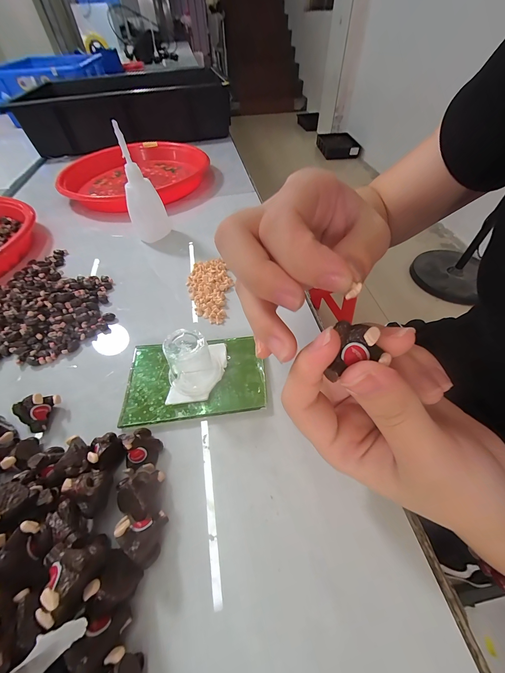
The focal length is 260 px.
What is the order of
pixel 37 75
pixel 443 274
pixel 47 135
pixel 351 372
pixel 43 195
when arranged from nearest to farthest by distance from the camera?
1. pixel 351 372
2. pixel 43 195
3. pixel 47 135
4. pixel 37 75
5. pixel 443 274

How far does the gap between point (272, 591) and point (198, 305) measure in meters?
0.204

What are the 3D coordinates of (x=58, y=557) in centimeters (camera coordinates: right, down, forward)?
(-8.4, 9.6, 11.2)

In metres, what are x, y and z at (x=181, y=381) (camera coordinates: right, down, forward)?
(-0.052, 0.033, 0.188)

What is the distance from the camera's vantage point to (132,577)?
121 mm

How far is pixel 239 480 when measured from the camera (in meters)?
0.155

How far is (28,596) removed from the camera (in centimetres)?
10.5

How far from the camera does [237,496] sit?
15.0 cm

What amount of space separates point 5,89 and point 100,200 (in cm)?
64.2

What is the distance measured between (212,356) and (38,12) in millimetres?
1706

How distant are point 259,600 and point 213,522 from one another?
0.130 feet

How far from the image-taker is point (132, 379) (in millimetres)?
196

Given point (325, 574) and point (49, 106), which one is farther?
point (49, 106)

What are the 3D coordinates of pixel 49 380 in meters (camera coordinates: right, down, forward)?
(-0.160, 0.035, 0.203)

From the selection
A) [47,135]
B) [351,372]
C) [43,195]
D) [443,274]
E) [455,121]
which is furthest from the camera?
[443,274]

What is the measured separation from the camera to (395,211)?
0.278 meters

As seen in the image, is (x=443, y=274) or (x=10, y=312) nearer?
(x=10, y=312)

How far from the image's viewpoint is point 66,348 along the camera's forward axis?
0.713 ft

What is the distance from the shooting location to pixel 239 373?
0.195m

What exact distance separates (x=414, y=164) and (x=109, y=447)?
14.20 inches

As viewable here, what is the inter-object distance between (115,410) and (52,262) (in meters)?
0.224

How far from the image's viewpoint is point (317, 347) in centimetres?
9.8

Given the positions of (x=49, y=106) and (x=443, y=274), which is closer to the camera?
(x=49, y=106)
